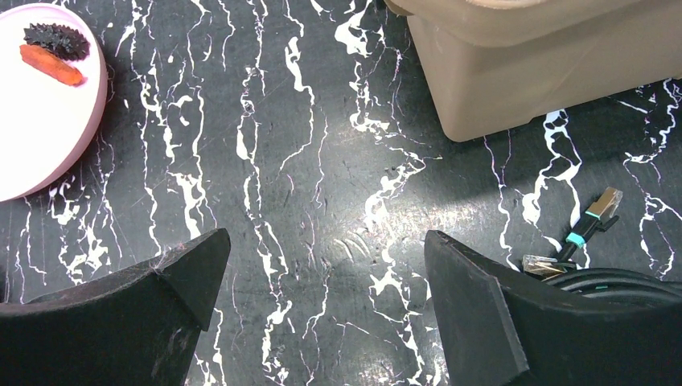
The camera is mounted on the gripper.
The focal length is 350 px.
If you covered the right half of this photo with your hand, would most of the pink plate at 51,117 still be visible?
yes
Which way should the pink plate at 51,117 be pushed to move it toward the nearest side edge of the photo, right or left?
left
